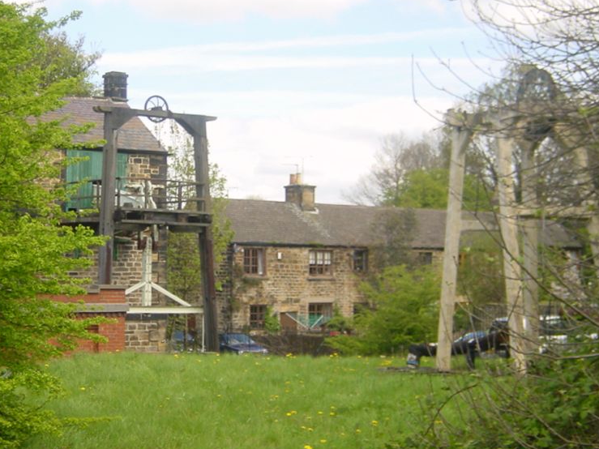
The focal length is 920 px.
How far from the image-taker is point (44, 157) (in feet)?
26.7

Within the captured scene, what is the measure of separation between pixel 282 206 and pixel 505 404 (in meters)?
34.3

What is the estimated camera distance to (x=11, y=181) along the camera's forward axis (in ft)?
25.0

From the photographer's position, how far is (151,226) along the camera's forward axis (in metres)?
23.3

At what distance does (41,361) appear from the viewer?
27.8 ft

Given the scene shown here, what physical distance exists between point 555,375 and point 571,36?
2.55 m

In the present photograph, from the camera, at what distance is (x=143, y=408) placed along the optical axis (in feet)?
34.4

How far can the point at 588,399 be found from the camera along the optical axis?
655 centimetres

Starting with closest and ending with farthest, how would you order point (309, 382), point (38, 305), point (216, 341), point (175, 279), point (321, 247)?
point (38, 305) < point (309, 382) < point (216, 341) < point (175, 279) < point (321, 247)

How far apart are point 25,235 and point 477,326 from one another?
975cm

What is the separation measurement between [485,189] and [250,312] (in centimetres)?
3224

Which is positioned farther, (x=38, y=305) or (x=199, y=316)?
(x=199, y=316)

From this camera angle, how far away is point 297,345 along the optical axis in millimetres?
23318

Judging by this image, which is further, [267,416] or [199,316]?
[199,316]

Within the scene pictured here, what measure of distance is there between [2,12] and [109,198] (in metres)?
13.4

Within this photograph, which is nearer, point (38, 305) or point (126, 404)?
point (38, 305)

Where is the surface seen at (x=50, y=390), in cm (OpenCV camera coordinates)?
(-205, 137, 762)

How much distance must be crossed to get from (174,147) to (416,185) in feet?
76.0

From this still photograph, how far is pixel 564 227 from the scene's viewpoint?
8.39m

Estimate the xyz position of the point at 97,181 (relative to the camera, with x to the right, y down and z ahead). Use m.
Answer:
(-5.16, -1.11, 23.63)

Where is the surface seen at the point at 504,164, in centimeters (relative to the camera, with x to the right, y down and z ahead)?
(239, -70, 1076)

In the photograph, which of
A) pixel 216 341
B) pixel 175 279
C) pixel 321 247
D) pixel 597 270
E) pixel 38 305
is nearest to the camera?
pixel 597 270

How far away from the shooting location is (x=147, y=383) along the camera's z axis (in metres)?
12.0
